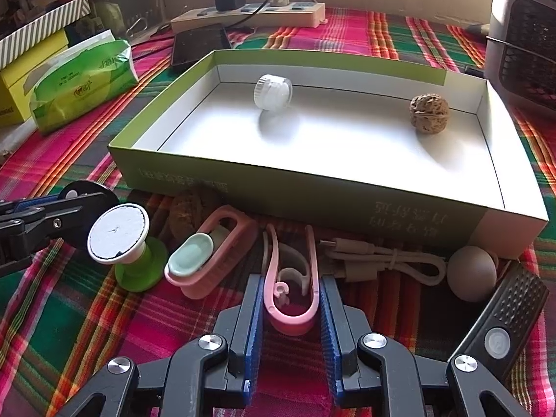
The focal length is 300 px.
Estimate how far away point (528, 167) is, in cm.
12.2
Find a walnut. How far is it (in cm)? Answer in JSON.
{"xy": [428, 113], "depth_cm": 17.7}
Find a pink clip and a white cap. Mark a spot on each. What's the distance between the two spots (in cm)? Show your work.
Pink clip: pixel (293, 296), depth ≈ 11.8 cm
White cap: pixel (273, 91), depth ≈ 20.6 cm
Offset across the image ≈ 12.0 cm
Depth offset = 20.6 - 11.8 = 8.8 cm
Straight-line distance = sqrt(offset across the image^2 + depth offset^2) = sqrt(12.0^2 + 8.8^2) = 14.9 cm
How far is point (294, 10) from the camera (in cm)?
36.7
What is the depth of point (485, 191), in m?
0.158
